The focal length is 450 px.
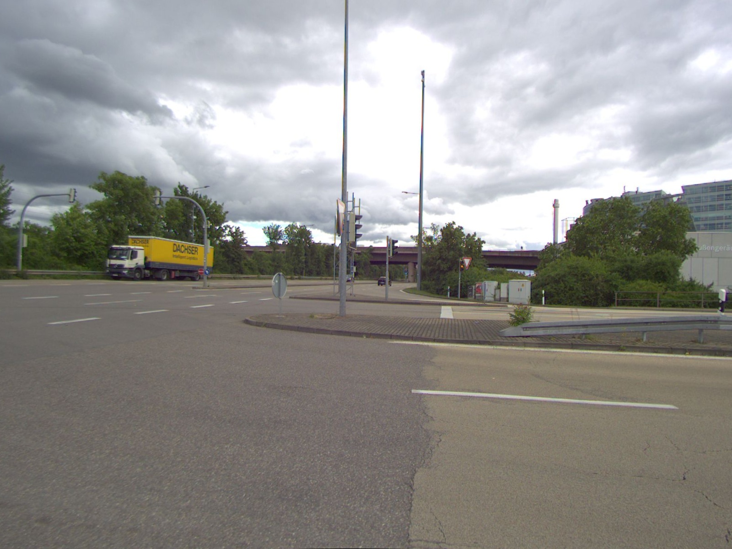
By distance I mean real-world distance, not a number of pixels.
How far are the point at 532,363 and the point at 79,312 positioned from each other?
1136 cm

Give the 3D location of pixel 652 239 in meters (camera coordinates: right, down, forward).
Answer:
(38.81, -4.63, 62.22)

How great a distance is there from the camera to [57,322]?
998cm

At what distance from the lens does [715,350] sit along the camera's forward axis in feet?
31.0

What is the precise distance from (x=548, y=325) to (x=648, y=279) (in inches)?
1095

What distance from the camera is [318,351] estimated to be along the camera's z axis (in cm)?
783

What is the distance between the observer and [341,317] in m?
12.4

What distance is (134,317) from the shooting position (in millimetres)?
11546

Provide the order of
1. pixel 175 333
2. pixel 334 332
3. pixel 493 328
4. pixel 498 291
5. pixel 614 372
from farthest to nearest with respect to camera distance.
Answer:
pixel 498 291
pixel 493 328
pixel 334 332
pixel 175 333
pixel 614 372

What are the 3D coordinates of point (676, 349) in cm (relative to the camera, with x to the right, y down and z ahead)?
(634, 148, 937)

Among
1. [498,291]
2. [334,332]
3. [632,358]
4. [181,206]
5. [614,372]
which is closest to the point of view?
[614,372]

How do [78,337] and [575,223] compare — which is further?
[575,223]

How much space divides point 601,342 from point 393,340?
4698mm

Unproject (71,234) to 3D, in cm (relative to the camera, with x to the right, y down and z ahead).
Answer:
(-2574, -341, 3862)

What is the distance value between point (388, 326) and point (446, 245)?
3476 cm

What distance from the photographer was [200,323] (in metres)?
10.7

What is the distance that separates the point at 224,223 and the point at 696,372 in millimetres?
60452

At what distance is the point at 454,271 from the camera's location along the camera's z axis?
1615 inches

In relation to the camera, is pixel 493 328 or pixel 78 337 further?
pixel 493 328

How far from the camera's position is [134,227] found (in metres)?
46.8

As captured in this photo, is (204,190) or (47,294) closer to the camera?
(47,294)

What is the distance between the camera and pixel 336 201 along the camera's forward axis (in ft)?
44.7

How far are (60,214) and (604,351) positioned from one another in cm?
4460
